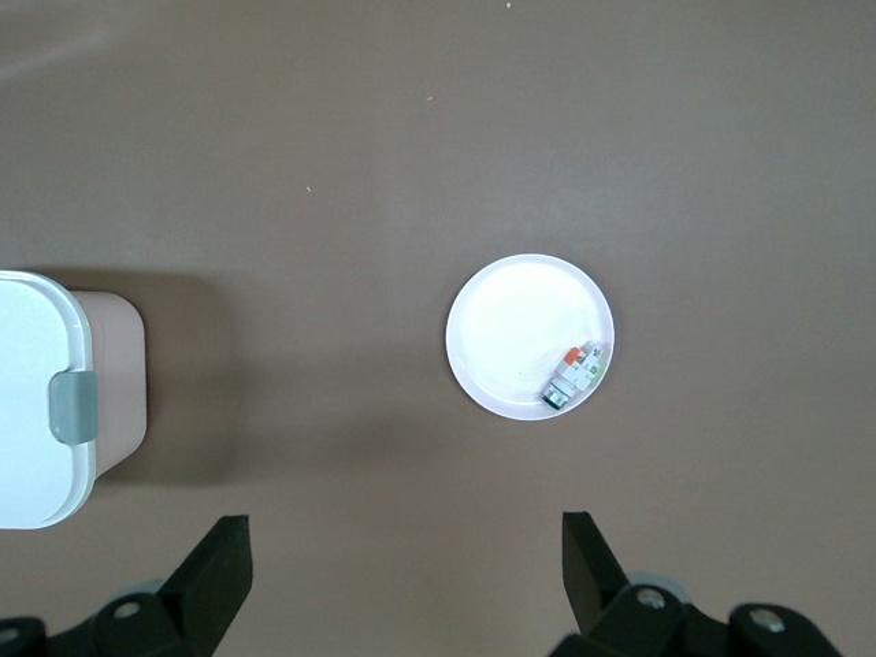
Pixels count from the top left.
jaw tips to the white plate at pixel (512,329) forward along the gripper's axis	17.2 in
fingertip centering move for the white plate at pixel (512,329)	Right 3.7 in, up 0.4 in
